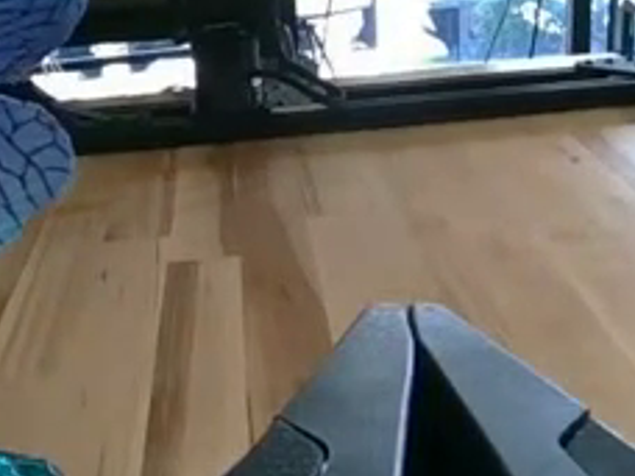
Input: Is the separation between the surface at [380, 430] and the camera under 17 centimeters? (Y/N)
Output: Y.
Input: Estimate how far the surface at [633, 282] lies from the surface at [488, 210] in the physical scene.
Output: 12.3 centimeters.
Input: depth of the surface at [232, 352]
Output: 45.2 centimeters.
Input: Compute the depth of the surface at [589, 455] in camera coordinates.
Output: 6.8 centimeters.
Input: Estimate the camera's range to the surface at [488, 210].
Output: 58.9 centimeters.
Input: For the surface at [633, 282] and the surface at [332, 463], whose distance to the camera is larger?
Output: The surface at [633, 282].
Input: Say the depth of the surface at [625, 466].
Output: 6.7 centimeters.
